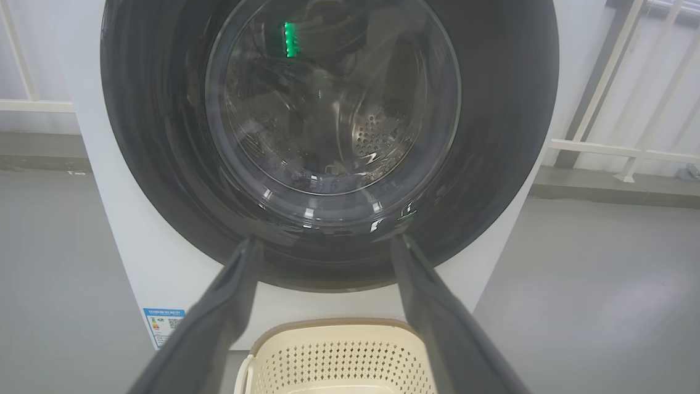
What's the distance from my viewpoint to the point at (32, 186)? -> The depth is 90.3 cm.
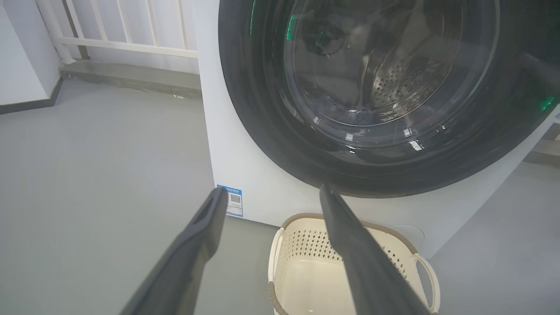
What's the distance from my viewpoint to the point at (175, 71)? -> The depth is 127.9 cm.
